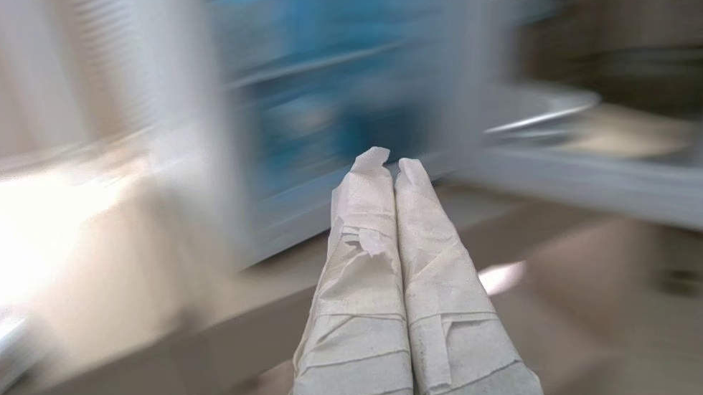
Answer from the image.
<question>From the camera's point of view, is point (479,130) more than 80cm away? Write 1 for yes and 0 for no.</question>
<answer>0</answer>
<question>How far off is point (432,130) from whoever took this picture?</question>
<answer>Approx. 70.6cm</answer>
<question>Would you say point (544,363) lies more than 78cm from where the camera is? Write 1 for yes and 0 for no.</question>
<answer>1</answer>
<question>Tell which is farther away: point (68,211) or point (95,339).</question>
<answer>Point (68,211)</answer>
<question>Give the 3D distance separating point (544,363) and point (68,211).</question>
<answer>Approx. 100.7cm</answer>
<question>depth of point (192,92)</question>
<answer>Approx. 45.3cm</answer>
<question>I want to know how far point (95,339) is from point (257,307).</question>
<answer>Approx. 16.5cm</answer>
